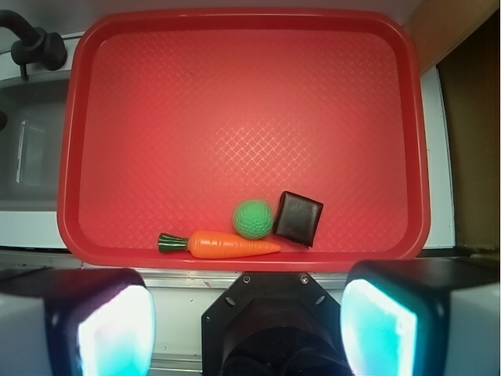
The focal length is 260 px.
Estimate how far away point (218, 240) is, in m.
0.27
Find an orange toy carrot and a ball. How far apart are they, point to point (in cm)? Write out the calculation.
Orange toy carrot: pixel (228, 244), depth ≈ 26.7 cm
Ball: pixel (254, 219), depth ≈ 26.5 cm
Offset in the image plane ≈ 3.8 cm
Depth offset = 26.7 − 26.5 = 0.2 cm
Distance = √(offset in the image plane² + depth offset²) = √(3.8² + 0.2²) = 3.8 cm
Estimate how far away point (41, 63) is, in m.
0.33
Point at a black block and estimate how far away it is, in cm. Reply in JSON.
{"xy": [297, 218], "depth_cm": 27.1}
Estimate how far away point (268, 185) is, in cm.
29.7
